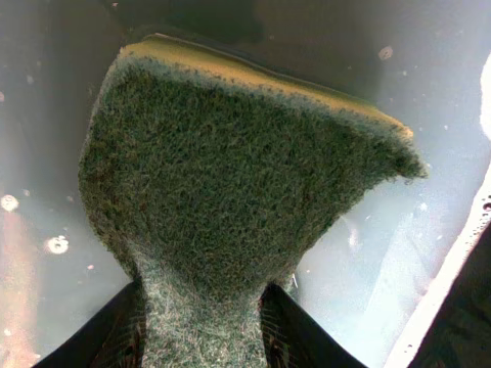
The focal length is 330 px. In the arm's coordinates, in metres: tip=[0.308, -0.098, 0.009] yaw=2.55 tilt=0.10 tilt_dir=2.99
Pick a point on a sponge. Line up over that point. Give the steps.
Sponge: at (235, 153)
Going straight down, the gripper lands at: (199, 301)
Gap right in the image ≈ 0.008 m
Gap up in the image ≈ 0.046 m
Image right, in the arm's axes = (cos(yaw), sin(yaw)) = (cos(2.55), sin(2.55)) = (-0.830, 0.558)
Image up, in the arm's axes = (-sin(yaw), cos(yaw)) = (-0.558, -0.830)
Move = gap right × image right + gap up × image up = 0.008 × (-0.830, 0.558) + 0.046 × (-0.558, -0.830) = (-0.032, -0.034) m
New position = tip + move = (0.308, -0.098) + (-0.032, -0.034) = (0.276, -0.132) m
Distance to move = √((-0.032)² + (-0.034)²) = 0.047 m
Already lined up (within 0.02 m)? 0.047 ≥ 0.02, so no
